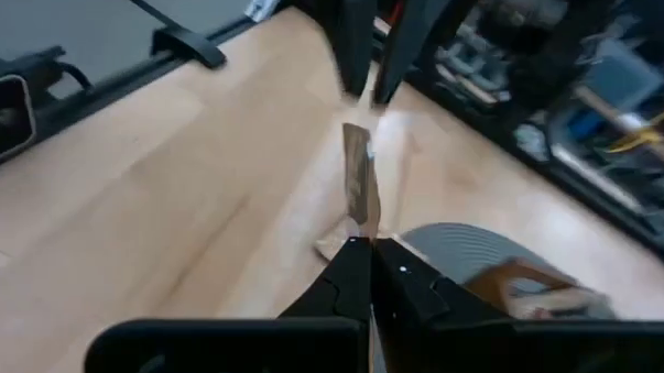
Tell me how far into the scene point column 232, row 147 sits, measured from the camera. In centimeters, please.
That's 27.4 centimeters.
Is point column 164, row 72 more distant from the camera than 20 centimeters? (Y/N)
Y
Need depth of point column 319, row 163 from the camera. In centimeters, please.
31.1 centimeters, roughly.
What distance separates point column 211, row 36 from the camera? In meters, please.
Close to 0.352 meters.
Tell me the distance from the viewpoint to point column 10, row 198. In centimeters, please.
It's about 17.8 centimeters away.
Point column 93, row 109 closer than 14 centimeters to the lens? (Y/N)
N
